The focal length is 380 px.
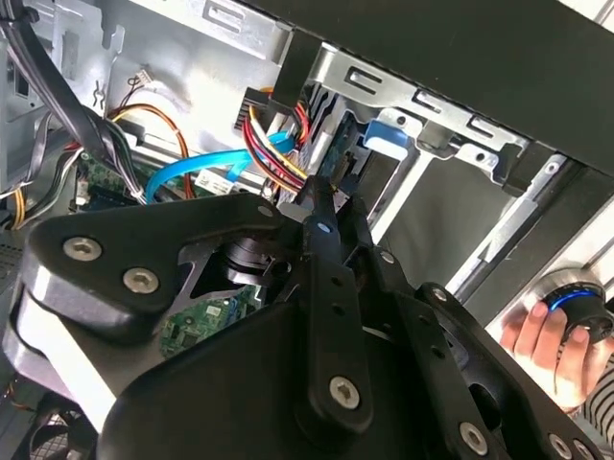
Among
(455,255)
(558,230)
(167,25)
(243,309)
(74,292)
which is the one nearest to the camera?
(74,292)

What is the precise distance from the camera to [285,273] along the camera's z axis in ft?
0.373

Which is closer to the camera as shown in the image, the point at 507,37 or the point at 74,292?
the point at 74,292

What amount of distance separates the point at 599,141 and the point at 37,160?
27.4 cm

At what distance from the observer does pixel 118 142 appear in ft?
0.737

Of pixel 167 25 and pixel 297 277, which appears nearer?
pixel 297 277

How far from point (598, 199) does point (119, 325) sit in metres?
0.163

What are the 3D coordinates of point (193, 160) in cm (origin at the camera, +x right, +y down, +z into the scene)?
(-5.8, -3.5, 19.7)

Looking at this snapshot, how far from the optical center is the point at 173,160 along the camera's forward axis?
31.0 centimetres

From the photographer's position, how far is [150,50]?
0.270m

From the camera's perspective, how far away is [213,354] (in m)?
0.067

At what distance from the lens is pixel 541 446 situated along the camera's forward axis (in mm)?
75

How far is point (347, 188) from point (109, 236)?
105 millimetres

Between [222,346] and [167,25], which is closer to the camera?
[222,346]

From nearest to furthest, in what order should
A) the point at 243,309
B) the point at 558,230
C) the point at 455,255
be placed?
the point at 558,230 → the point at 455,255 → the point at 243,309

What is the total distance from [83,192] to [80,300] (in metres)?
0.278

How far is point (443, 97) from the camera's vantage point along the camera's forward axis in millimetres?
123

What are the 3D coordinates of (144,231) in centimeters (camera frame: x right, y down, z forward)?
(-3.4, 0.1, 8.1)

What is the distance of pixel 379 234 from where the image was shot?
0.563ft

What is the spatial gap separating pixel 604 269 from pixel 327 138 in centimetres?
38.8

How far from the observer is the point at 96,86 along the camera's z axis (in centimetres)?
22.7

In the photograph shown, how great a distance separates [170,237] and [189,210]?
13 millimetres

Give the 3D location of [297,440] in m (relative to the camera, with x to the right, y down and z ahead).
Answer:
(-0.001, 0.033, 0.060)
